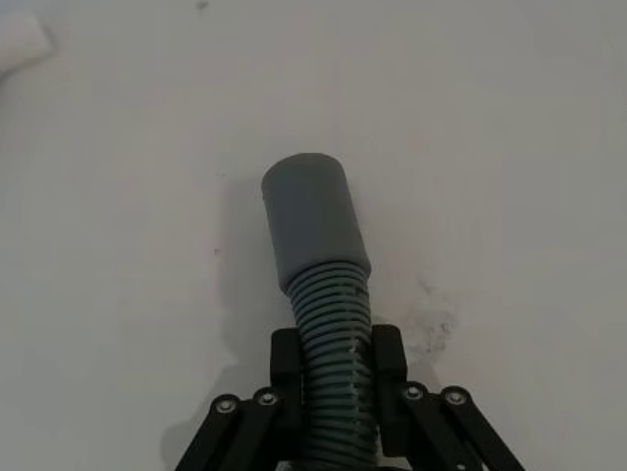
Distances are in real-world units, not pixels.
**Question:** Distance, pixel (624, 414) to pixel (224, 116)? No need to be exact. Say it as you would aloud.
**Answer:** seven inches

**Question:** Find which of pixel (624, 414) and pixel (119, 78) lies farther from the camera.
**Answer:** pixel (119, 78)

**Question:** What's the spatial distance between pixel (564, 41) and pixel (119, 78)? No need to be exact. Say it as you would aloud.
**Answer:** seven inches

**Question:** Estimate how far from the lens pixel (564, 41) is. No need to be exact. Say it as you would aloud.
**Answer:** ten inches

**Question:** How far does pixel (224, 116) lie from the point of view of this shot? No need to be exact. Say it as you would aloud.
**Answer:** nine inches

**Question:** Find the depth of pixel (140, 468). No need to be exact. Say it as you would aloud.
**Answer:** seven inches

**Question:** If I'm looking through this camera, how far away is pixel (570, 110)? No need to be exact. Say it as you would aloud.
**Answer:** nine inches

